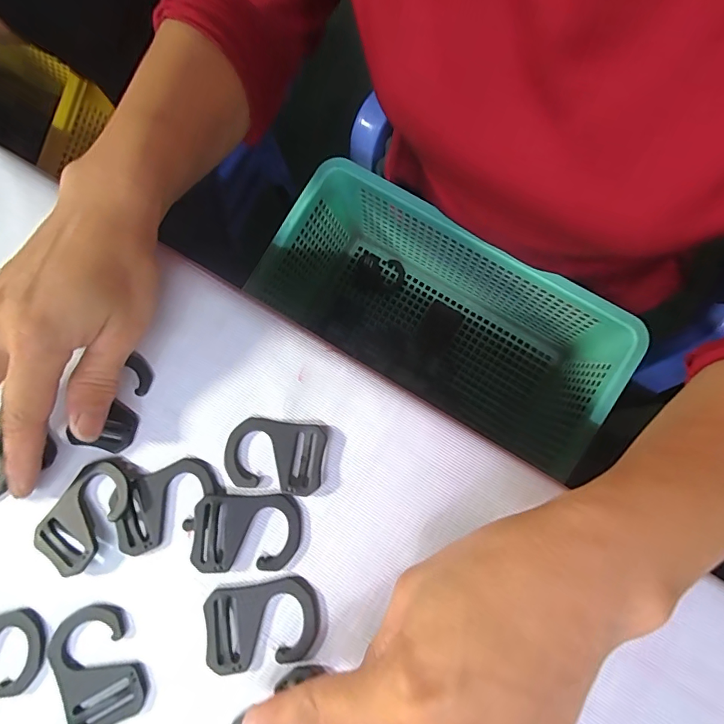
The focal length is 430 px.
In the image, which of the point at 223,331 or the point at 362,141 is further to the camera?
the point at 362,141

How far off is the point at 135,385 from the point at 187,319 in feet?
0.145

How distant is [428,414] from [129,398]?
0.155 meters

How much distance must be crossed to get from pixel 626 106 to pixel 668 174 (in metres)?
0.031

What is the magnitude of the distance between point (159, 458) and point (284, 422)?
65mm

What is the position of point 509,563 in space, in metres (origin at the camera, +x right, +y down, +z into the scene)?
(0.049, 0.067, 0.144)

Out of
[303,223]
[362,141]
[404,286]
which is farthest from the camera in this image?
[362,141]

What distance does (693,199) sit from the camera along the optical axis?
0.179 m

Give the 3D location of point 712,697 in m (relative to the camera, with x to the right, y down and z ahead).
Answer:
(0.151, 0.145, 0.186)

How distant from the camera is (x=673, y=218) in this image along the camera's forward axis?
0.189 m

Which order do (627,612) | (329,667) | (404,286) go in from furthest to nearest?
(404,286)
(329,667)
(627,612)

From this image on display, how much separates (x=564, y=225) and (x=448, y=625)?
202mm

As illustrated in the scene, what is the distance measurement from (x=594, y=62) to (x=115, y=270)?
21.6 cm

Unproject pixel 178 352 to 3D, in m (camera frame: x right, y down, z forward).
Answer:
(-0.099, -0.005, 0.233)

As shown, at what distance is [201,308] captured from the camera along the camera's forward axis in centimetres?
24.1

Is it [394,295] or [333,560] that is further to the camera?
[394,295]

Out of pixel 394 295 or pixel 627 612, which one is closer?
pixel 627 612

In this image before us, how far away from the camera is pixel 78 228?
196 mm

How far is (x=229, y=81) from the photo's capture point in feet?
0.873

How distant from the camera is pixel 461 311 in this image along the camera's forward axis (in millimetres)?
444

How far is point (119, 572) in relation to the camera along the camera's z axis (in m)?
0.206

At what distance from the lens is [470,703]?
0.421 feet

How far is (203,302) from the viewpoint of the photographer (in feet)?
0.794
